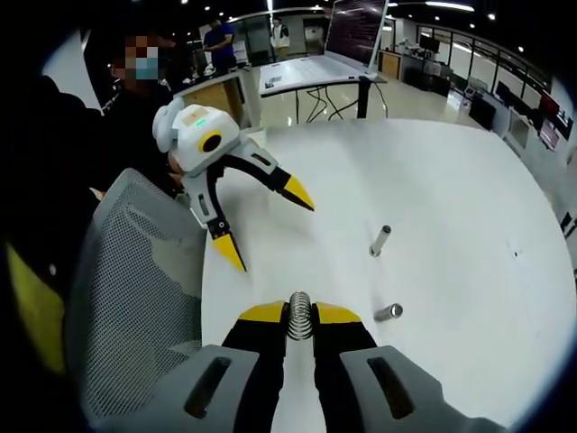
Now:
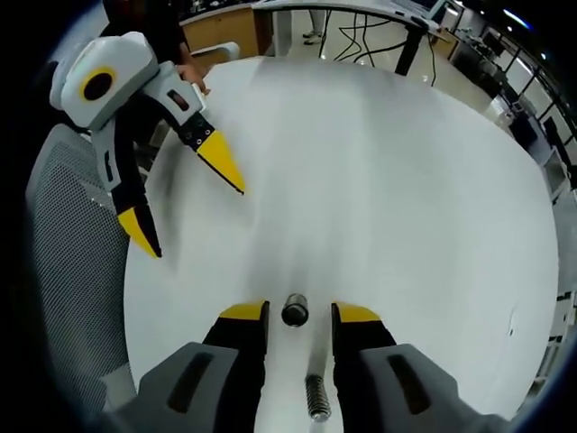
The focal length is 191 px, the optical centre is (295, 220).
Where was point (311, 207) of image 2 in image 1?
[338, 214]
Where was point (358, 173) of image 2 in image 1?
[357, 190]
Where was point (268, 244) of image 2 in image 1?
[320, 239]
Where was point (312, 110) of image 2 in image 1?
[316, 161]
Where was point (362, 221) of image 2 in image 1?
[369, 213]
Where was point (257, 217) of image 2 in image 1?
[308, 227]
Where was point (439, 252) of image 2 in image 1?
[422, 217]
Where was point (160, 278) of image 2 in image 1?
[244, 285]
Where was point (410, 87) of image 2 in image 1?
[372, 125]
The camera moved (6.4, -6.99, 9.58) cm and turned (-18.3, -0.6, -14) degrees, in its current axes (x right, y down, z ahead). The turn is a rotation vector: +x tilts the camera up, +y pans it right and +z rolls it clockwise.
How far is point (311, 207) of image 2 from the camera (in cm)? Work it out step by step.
Match in image 1: (338, 214)
Lens distortion: small
With the camera's turn undone = (338, 214) rotated by (18.3, 0.6, 14) degrees = (350, 163)
Parallax in y = 163 - 207 = -44 px
Pixels from centre = 163 - 220 = -57 px
Depth = (focal length * move down - pixels from centre * move ahead) / parallax = (191 * (-6.99) - (-57) * 9.58) / (-44) = (-1335.09 - (-546.06)) / (-44) = -789.03 / (-44) = 17.9 cm
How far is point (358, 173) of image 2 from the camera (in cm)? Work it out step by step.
Match in image 1: (357, 190)
Lens distortion: small
With the camera's turn undone = (357, 190) rotated by (18.3, 0.6, 14) degrees = (379, 141)
Parallax in y = 141 - 173 = -32 px
Pixels from centre = 141 - 220 = -79 px
Depth = (focal length * move down - pixels from centre * move ahead) / parallax = (191 * (-6.99) - (-79) * 9.58) / (-32) = (-1335.09 - (-756.82)) / (-32) = -578.27 / (-32) = 18.1 cm
